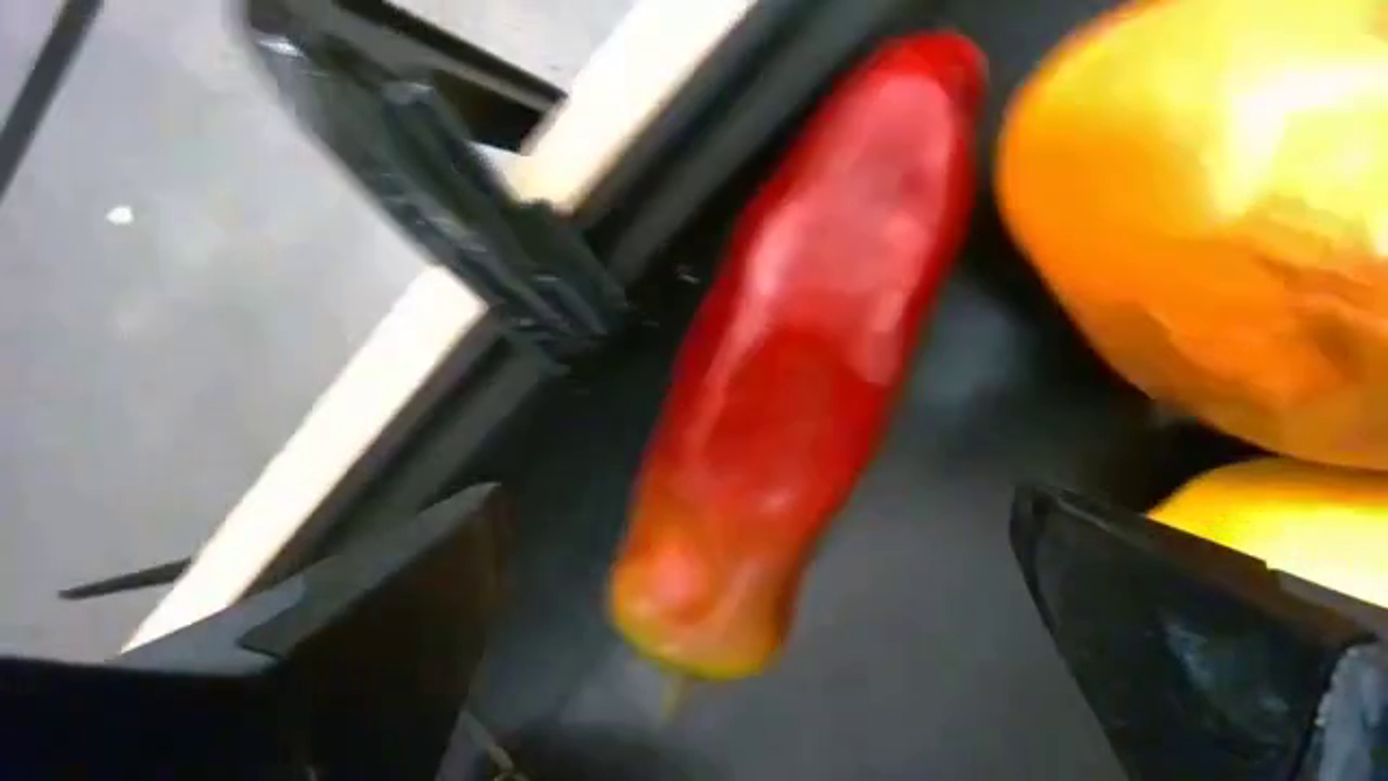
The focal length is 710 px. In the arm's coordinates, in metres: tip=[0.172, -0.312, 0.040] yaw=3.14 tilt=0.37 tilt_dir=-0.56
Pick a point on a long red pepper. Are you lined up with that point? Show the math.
Long red pepper: at (803, 346)
Where the gripper would land: (798, 481)
Error right in the picture ≈ 0.000 m
Error up in the picture ≈ 0.023 m
Picture right, in the arm's axes = (cos(yaw), sin(yaw)) = (cos(3.14), sin(3.14)) = (-1.000, 0.002)
Picture up, in the arm's axes = (-sin(yaw), cos(yaw)) = (-0.002, -1.000)
Move = error right · picture right + error up · picture up = 0.000 · (-1.000, 0.002) + 0.023 · (-0.002, -1.000) = (0.000, -0.023) m
Goal = tip + move = (0.172, -0.312) + (0.000, -0.023) = (0.172, -0.335) m
Length of the move = √(0.000² + (-0.023)²) = 0.023 m
Lined up (within 0.02 m)? 0.023 ≥ 0.02, so no
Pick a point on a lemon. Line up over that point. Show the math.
Lemon: at (1280, 521)
Where the gripper would land: (798, 481)
Error right in the picture ≈ 0.071 m
Error up in the picture ≈ 0.001 m
Picture right, in the arm's axes = (cos(yaw), sin(yaw)) = (cos(3.14), sin(3.14)) = (-1.000, 0.002)
Picture up, in the arm's axes = (-sin(yaw), cos(yaw)) = (-0.002, -1.000)
Move = error right · picture right + error up · picture up = 0.071 · (-1.000, 0.002) + 0.001 · (-0.002, -1.000) = (-0.071, -0.001) m
Goal = tip + move = (0.172, -0.312) + (-0.071, -0.001) = (0.101, -0.313) m
Length of the move = √((-0.071)² + (-0.001)²) = 0.071 m
Lined up already (within 0.02 m)? 0.071 ≥ 0.02, so no
